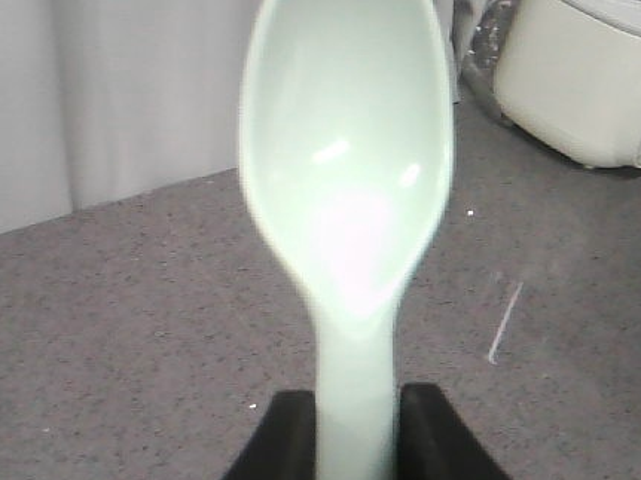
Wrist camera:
<question>How far does the camera sit from the grey counter at column 87, row 358? In cm, please. Just the number.</question>
<answer>52.9</answer>
<question>Find a spoon. Give the pixel, then the depth in cm.</question>
<answer>column 348, row 180, 14.9 cm</answer>
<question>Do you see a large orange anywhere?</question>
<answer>No.</answer>
